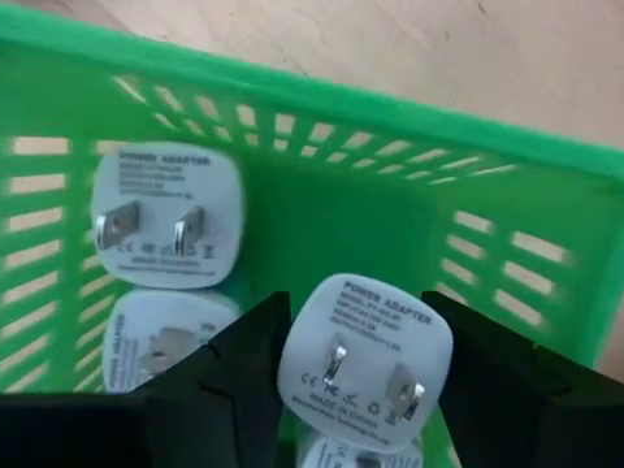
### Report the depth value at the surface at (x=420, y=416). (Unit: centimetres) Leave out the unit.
7.7

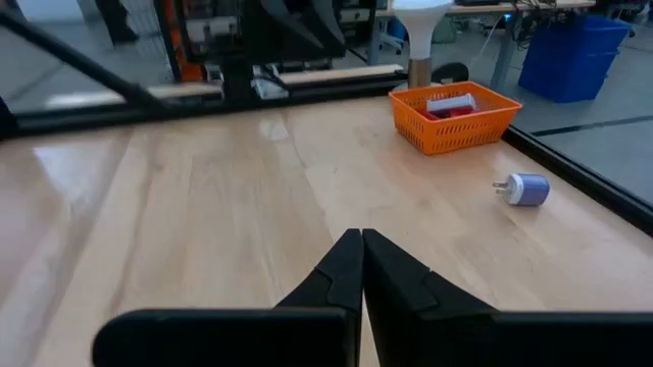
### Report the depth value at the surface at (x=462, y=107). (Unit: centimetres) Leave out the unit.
48.3

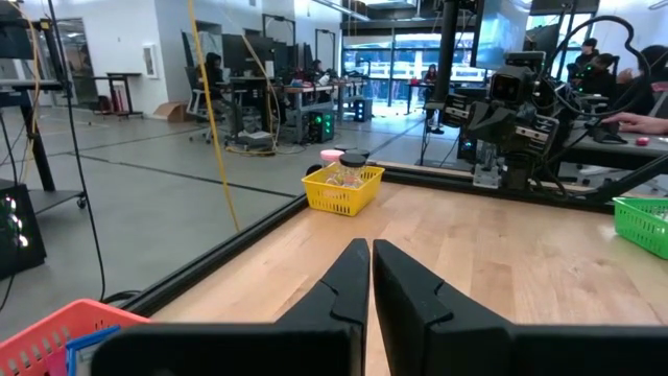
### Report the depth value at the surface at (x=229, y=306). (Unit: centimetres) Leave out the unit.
36.6

